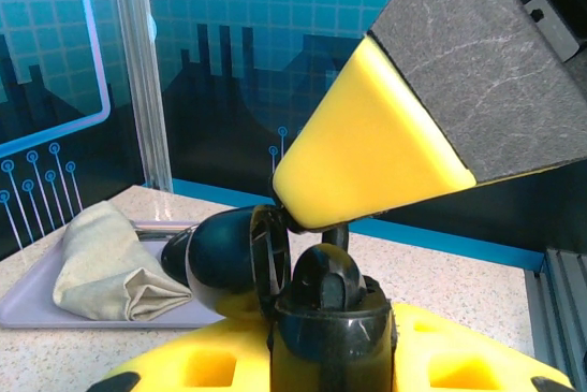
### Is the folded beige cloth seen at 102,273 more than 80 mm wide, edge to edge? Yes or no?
yes

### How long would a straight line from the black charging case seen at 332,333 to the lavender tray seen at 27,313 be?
574 mm or so.

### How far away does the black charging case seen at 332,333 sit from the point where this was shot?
Around 61 mm.

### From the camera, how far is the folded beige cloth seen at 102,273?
Around 528 mm.

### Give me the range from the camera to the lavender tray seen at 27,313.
Around 489 mm.

